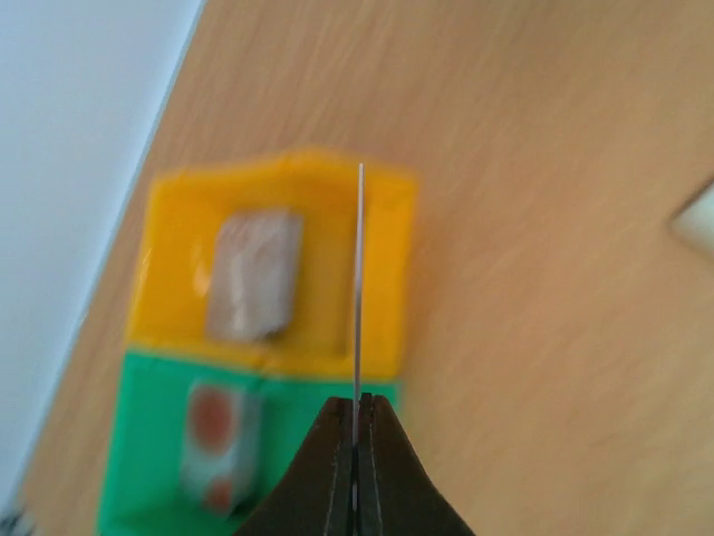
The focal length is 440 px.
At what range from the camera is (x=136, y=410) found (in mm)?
296

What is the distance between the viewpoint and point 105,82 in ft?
1.378

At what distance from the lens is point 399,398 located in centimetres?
27.2

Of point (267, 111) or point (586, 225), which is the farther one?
point (267, 111)

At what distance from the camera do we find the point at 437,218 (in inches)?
11.00

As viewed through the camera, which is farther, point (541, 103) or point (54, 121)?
point (54, 121)

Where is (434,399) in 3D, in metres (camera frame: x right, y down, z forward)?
(0.049, 0.081, 0.262)

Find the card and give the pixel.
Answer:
(359, 280)

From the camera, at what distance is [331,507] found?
0.175ft

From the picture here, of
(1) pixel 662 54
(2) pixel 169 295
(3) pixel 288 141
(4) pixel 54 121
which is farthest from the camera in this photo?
(4) pixel 54 121

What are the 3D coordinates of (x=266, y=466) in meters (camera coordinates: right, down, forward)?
(-0.062, 0.143, 0.309)

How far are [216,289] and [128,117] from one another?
0.801ft

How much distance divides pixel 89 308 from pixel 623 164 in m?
0.482

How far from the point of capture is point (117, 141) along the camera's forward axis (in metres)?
0.450

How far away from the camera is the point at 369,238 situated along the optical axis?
251mm

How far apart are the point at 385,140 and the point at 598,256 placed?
0.156m

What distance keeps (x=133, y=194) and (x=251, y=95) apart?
168 mm

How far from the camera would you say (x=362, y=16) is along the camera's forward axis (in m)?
0.336
